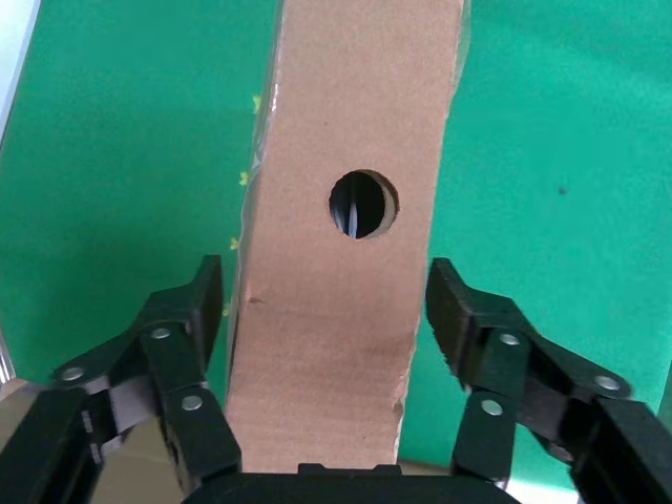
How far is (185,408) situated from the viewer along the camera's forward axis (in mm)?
86

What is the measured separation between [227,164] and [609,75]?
34.1 centimetres

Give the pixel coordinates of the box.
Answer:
[356,106]

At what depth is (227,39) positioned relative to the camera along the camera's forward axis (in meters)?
0.363

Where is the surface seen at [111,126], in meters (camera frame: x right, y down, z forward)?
(-0.178, -0.100, 0.350)

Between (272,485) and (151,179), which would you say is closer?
(272,485)

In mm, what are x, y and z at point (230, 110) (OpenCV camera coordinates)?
(-85, -113, 363)

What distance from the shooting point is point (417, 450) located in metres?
0.396

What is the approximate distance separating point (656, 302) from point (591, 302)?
0.198 feet

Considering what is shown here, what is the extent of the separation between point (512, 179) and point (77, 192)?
1.184 ft

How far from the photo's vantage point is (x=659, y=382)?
1.382 feet

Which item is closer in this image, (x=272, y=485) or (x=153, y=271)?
(x=272, y=485)

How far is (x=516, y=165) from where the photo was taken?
406mm

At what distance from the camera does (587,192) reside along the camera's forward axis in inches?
16.27

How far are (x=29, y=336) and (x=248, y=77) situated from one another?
270 millimetres

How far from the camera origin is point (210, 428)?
82 mm

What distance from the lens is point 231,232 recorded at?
36.3 cm
